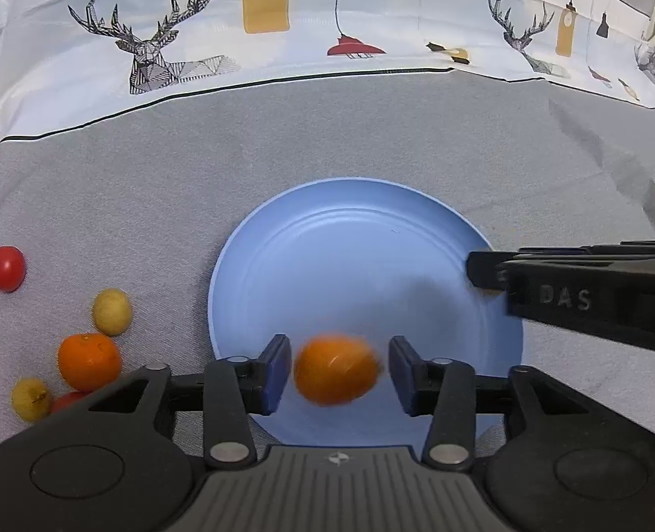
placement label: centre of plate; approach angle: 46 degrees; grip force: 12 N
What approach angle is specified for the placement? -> The specified approach angle is 46 degrees.
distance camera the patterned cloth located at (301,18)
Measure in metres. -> 0.421
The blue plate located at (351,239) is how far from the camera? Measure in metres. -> 0.266
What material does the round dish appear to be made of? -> It appears to be made of plastic.
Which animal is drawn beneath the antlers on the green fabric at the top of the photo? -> The fabric bearing the antlered deer is white, not green.
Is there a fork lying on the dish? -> No, there is no fork.
